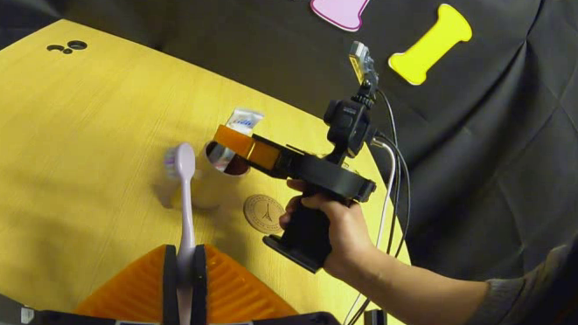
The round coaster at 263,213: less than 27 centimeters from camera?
no
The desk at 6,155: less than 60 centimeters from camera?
yes
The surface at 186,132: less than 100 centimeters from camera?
yes
